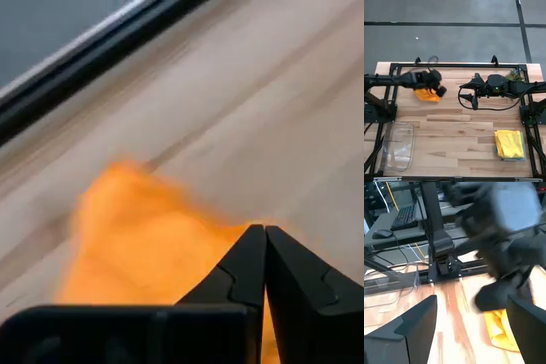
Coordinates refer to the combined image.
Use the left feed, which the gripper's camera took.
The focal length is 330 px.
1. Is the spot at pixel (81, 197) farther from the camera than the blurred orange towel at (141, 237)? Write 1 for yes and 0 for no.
1
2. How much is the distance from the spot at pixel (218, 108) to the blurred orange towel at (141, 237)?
115 millimetres
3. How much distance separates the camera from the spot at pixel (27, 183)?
268 millimetres
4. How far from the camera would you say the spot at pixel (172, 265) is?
205 millimetres
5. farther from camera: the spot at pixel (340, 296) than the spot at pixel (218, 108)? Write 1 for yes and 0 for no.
0
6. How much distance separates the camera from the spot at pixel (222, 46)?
270 millimetres
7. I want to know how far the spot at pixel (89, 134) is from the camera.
269 millimetres
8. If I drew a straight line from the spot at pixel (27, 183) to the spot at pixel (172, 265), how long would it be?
135 millimetres
